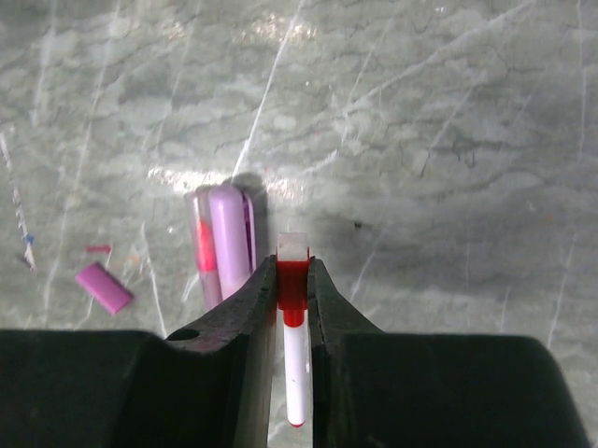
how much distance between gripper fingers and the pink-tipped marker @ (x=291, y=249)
roughly 1.4cm
